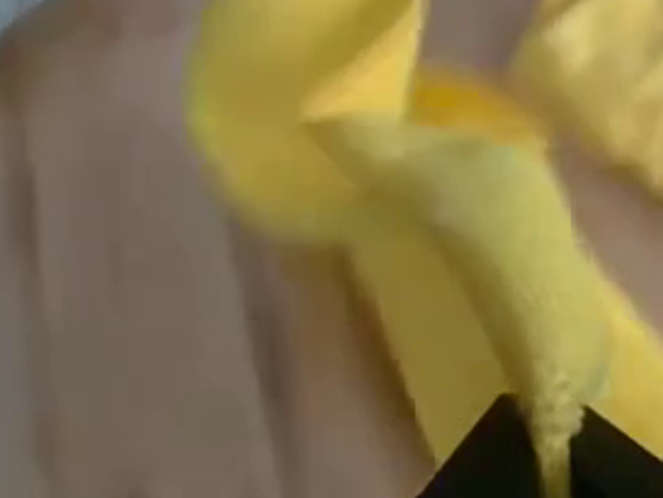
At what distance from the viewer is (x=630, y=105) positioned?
1.189ft

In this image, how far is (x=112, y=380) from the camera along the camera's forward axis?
0.365 meters

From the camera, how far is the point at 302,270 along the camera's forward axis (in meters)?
0.376

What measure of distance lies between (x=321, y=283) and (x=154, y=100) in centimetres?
13.8

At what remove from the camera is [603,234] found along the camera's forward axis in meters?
0.361

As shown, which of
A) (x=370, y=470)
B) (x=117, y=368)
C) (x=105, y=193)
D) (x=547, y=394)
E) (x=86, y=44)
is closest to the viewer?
(x=547, y=394)

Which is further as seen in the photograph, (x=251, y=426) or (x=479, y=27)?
(x=479, y=27)

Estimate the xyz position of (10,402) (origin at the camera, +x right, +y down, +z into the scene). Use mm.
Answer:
(-137, 68, 368)

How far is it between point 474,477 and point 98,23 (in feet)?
1.412

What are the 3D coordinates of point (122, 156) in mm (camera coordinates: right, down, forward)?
(-101, -45, 417)

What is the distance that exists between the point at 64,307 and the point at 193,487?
0.349 feet

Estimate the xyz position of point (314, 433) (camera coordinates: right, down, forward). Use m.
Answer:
(-0.006, 0.079, 0.341)

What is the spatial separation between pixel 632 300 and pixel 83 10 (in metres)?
0.331

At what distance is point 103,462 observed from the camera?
1.148 ft

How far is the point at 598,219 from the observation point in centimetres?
36.5

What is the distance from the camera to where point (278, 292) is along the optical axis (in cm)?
37.3

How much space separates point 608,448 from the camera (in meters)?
0.080

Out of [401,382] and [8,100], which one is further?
[8,100]

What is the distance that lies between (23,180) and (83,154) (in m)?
0.031

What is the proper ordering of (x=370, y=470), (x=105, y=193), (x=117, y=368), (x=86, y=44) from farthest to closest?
(x=86, y=44)
(x=105, y=193)
(x=117, y=368)
(x=370, y=470)

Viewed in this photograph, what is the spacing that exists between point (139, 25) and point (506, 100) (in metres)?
0.203

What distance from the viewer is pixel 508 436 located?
87 millimetres

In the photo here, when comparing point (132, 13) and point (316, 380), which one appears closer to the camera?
point (316, 380)
